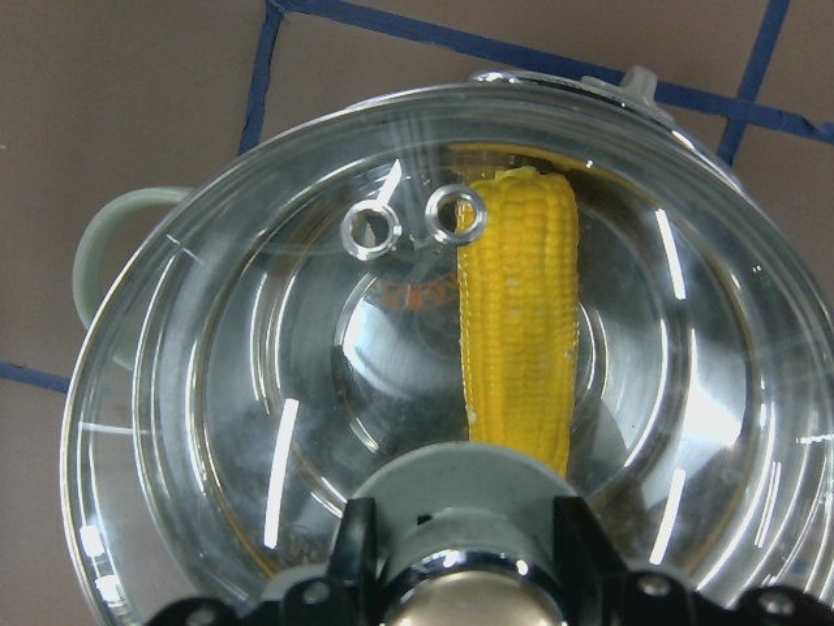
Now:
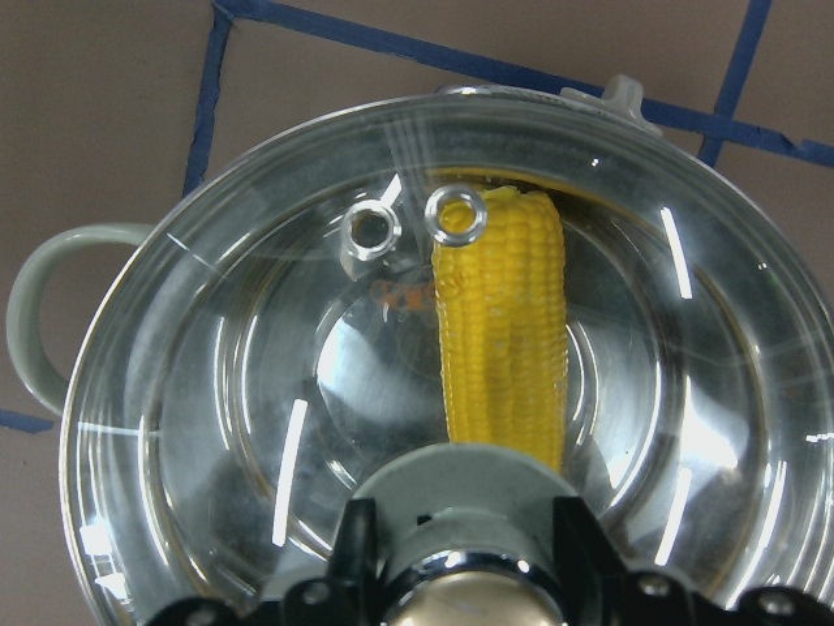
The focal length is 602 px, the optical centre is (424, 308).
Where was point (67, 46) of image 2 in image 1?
[132, 38]
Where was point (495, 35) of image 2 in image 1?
[528, 25]
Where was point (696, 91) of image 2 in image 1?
[719, 77]
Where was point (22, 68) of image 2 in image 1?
[91, 58]
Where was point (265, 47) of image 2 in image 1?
[312, 38]
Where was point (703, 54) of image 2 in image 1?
[726, 41]
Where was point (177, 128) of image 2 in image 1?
[231, 113]
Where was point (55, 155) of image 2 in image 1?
[119, 139]
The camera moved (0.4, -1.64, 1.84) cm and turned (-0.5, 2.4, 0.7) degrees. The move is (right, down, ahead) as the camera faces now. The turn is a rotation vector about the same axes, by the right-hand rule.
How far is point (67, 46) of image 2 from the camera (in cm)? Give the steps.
In image 1: (132, 38)
Lens distortion: small
Corrected for the turn = (132, 38) rotated by (0.5, -2.4, -0.7) degrees = (96, 30)
Disparity in x = 96 - 67 = 29 px
Pixels from centre = 96 - 424 = -328 px
Depth = (focal length * move right - pixels from centre * move ahead) / disparity = (602 * 0.4 - (-328) * 1.84) / 29 = (240.8 - (-603.52)) / 29 = 844.32 / 29 = 29.1 cm
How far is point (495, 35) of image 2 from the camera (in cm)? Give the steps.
In image 1: (528, 25)
Lens distortion: small
Corrected for the turn = (528, 25) rotated by (0.5, -2.4, -0.7) degrees = (499, 19)
Disparity in y = 19 - 35 = -16 px
Pixels from centre = 19 - 308 = -289 px
Depth = (focal length * move down - pixels from centre * move ahead) / disparity = (602 * (-1.64) - (-289) * 1.84) / (-16) = (-987.28 - (-531.76)) / (-16) = -455.52 / (-16) = 28.5 cm
